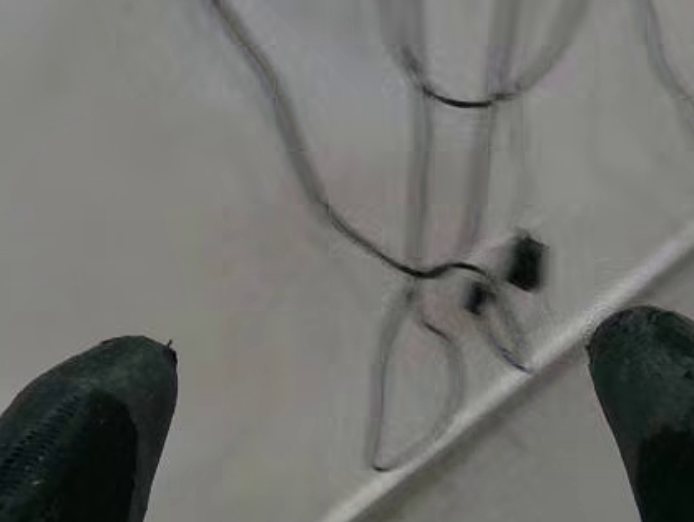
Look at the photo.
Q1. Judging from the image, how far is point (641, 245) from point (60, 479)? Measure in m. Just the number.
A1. 1.011

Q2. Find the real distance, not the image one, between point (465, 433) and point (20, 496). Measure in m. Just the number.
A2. 0.864

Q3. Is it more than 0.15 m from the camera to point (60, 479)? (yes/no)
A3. No.

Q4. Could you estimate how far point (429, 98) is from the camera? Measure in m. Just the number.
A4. 0.573

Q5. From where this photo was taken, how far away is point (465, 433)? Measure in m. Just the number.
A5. 0.882

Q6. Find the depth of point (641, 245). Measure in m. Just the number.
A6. 0.971

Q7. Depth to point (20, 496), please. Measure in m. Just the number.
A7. 0.063

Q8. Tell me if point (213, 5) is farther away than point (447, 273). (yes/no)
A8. No.

